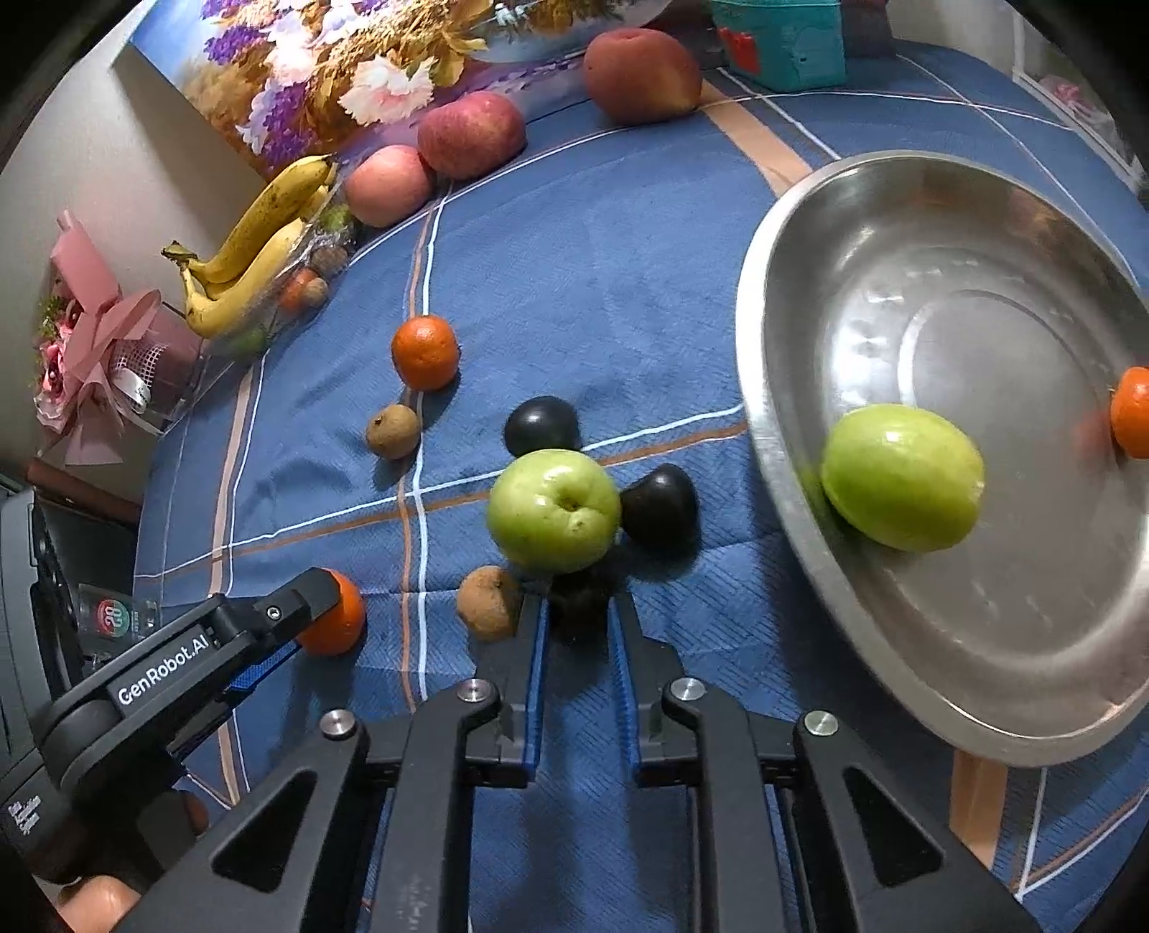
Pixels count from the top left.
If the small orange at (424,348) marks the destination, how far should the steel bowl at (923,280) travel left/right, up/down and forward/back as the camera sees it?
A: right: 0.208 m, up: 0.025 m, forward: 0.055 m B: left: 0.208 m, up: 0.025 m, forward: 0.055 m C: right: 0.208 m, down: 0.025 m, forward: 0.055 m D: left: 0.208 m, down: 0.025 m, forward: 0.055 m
D
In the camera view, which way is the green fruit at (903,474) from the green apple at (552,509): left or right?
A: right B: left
A
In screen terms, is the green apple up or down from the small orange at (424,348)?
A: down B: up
A
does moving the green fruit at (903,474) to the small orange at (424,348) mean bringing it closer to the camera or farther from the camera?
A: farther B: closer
A
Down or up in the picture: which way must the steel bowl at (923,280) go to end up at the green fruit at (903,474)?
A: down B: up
A
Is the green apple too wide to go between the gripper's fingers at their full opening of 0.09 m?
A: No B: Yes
A
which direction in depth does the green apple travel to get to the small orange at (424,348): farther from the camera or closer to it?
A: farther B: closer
A
